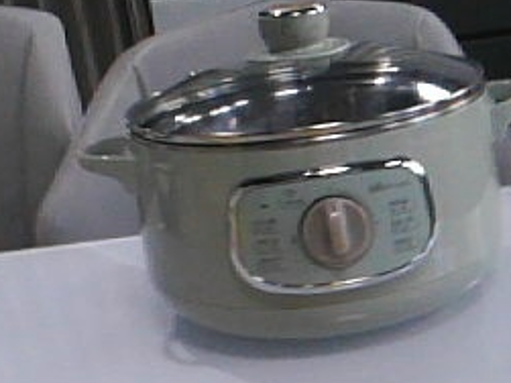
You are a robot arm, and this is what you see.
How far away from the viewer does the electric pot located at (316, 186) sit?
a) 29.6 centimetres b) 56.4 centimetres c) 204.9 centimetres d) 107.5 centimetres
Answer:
b
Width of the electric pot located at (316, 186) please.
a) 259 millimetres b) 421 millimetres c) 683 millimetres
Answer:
a
